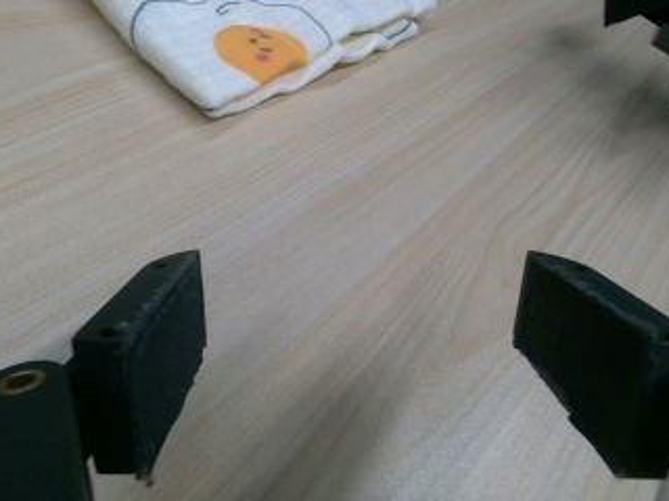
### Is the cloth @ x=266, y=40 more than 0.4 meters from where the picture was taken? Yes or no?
No.

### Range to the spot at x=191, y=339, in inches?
Relative to the camera, the spot at x=191, y=339 sits at a depth of 3.4 inches.

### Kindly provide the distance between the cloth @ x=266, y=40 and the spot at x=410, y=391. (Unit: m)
The Euclidean distance from the cloth @ x=266, y=40 to the spot at x=410, y=391 measures 0.143 meters.

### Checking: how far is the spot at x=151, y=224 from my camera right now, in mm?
The spot at x=151, y=224 is at a depth of 136 millimeters.

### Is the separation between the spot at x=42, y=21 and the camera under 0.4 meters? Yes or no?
Yes.

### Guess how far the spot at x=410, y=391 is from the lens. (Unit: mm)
Measured from the camera, the spot at x=410, y=391 is 132 millimeters away.

